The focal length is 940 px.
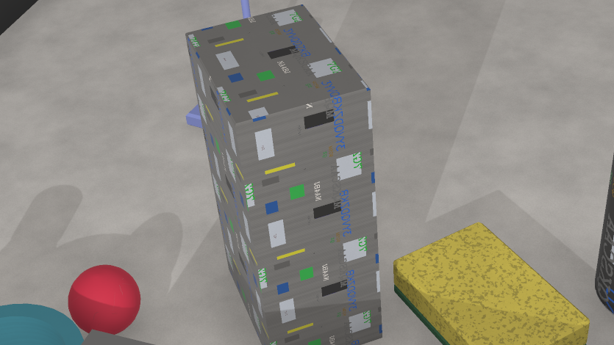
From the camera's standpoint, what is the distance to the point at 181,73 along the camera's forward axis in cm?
80.8

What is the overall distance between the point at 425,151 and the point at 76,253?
0.259 m

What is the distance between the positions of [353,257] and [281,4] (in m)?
0.438

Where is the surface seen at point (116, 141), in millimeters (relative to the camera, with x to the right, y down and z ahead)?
(-149, -24, 736)

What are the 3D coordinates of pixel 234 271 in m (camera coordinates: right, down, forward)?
(-0.045, 0.062, 0.588)

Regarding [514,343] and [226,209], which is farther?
[226,209]

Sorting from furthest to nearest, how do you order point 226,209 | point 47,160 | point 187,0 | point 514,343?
point 187,0 → point 47,160 → point 226,209 → point 514,343

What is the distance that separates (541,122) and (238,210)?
307mm

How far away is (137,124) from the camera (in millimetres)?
752

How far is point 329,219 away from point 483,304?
0.113m

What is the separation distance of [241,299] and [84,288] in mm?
98

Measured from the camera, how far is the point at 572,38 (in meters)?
0.800

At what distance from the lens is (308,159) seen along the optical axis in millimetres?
458

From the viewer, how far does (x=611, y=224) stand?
20.56 inches

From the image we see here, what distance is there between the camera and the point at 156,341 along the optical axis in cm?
56.8

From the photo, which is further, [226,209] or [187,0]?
[187,0]

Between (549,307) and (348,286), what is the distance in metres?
0.114

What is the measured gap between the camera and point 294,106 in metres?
0.439

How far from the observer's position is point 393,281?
1.941ft

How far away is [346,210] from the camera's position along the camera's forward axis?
0.486m

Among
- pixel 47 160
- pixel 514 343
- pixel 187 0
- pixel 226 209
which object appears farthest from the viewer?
pixel 187 0

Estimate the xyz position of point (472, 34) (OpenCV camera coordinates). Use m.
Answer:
(0.144, -0.121, 0.819)
